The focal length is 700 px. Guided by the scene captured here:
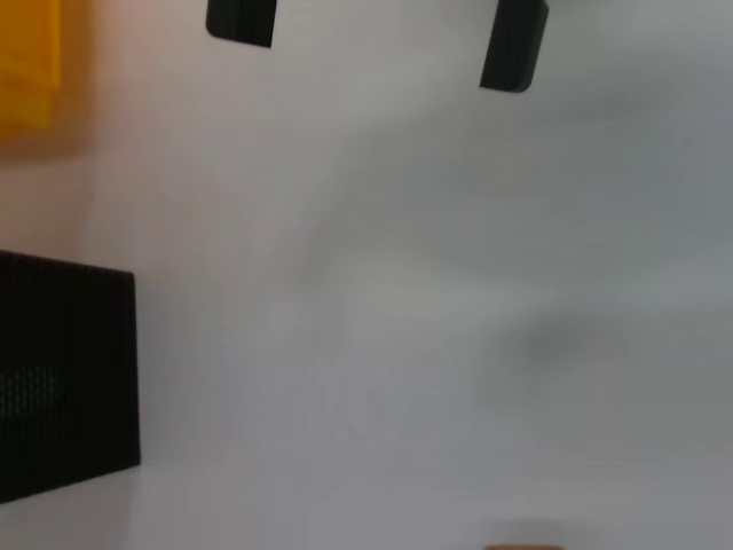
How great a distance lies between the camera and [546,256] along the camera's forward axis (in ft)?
0.744

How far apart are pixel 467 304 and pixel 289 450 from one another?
0.262 feet

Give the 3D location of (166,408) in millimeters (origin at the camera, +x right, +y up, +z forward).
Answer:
(-70, -48, 257)

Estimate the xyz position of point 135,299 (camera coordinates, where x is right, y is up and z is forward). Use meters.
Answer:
(-0.084, -0.009, 0.264)

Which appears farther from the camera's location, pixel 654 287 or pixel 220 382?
pixel 220 382

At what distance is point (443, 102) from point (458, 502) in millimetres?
133

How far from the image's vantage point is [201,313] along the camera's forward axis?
25.7cm

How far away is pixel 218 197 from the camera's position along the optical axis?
0.260m

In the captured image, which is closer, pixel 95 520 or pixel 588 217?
pixel 588 217

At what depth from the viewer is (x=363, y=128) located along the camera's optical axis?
0.247m

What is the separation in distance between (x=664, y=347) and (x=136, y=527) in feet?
0.627

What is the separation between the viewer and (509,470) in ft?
0.732

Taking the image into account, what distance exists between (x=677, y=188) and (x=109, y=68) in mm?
213

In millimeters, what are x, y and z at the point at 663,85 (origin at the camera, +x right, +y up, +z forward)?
(96, 61, 222)

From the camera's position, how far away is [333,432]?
239mm

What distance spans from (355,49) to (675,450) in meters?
0.169

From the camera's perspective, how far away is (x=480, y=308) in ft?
0.756

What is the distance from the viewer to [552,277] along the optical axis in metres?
0.226

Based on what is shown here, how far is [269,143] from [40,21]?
88 millimetres

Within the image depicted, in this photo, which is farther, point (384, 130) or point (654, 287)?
point (384, 130)

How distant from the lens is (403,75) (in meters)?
0.245
